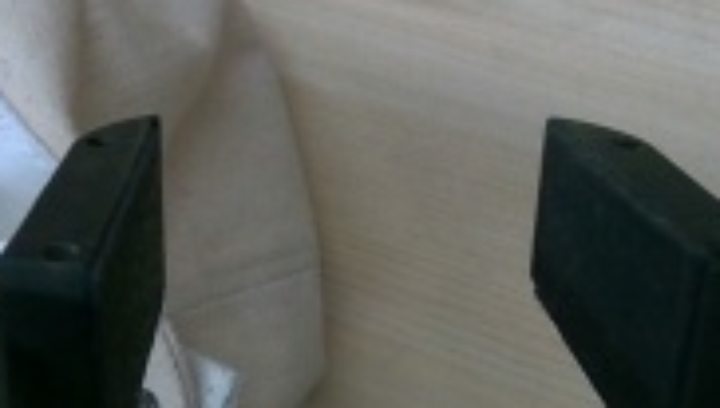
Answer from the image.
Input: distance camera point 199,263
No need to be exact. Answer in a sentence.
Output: The camera is 17cm from point 199,263.
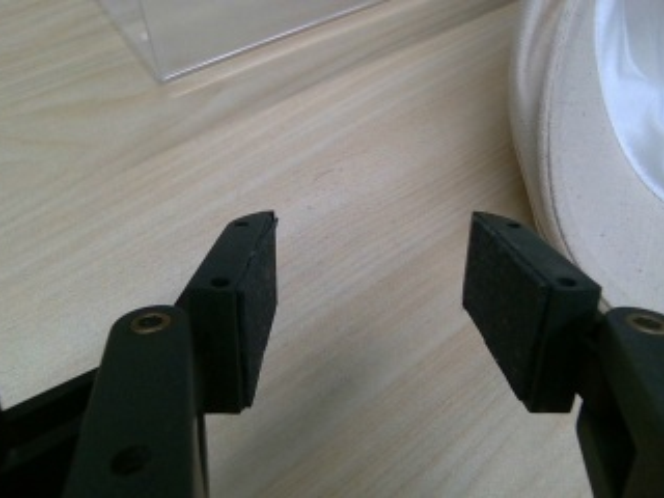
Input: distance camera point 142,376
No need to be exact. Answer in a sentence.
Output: The camera is 6cm from point 142,376.
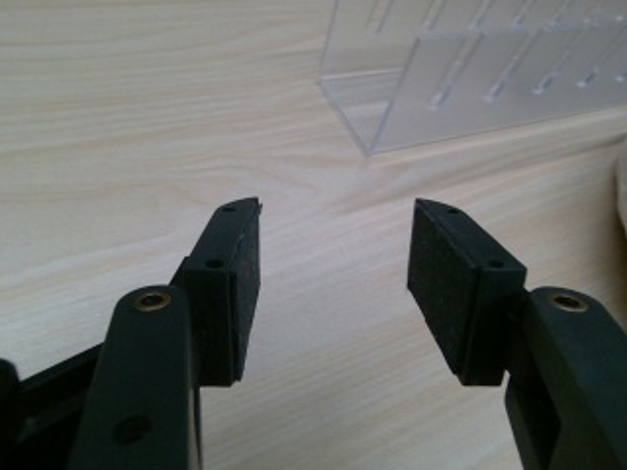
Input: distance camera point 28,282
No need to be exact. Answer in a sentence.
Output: The camera is 15cm from point 28,282.
